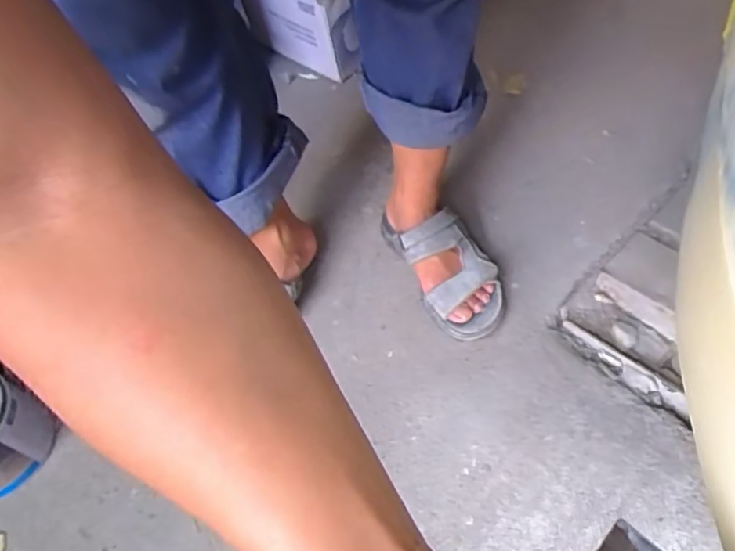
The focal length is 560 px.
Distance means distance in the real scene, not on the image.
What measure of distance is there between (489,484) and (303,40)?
2.782 ft

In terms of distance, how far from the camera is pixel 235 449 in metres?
0.204

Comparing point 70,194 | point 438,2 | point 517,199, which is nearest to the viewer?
point 70,194

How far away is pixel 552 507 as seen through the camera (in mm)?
571

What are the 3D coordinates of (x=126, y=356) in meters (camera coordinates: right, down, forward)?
(-0.081, 0.029, 0.205)

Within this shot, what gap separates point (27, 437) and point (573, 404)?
0.629 metres

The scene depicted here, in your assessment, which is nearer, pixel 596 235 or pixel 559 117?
pixel 596 235

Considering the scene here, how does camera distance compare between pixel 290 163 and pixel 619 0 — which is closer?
pixel 290 163

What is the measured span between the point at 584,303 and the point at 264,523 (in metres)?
0.634

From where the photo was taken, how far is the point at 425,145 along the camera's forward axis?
658mm

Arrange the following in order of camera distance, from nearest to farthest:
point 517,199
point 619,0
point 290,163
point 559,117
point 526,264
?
point 290,163
point 526,264
point 517,199
point 559,117
point 619,0

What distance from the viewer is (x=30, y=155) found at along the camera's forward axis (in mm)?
208

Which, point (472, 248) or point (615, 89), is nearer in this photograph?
point (472, 248)

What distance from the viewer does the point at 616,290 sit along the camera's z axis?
2.399 ft

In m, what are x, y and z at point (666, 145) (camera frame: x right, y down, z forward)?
(0.501, -0.217, 0.889)

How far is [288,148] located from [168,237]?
0.468 m

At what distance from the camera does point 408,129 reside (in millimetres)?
648

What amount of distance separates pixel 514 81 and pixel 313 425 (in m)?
0.947

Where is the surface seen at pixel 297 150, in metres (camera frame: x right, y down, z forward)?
(-0.076, -0.145, 0.692)

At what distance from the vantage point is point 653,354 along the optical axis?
2.321ft

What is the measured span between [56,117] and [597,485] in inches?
23.25

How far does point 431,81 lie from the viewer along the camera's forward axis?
1.954ft

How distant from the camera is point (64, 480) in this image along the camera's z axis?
2.252ft
